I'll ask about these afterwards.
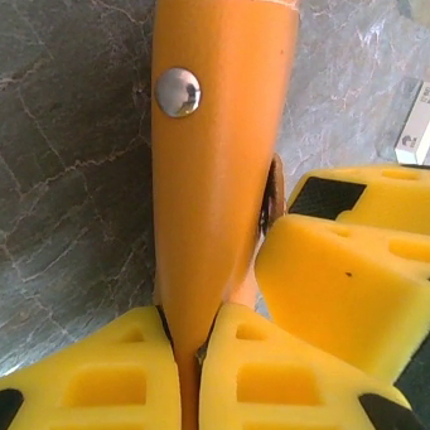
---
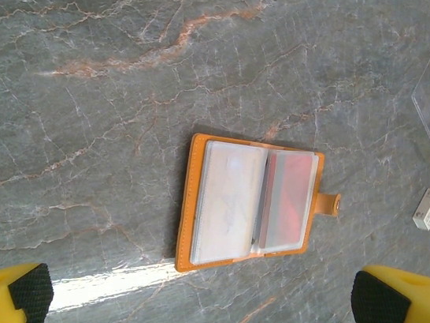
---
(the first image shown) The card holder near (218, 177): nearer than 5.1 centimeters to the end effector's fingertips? yep
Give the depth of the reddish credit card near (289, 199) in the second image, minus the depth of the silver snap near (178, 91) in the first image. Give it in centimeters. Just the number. 21.7
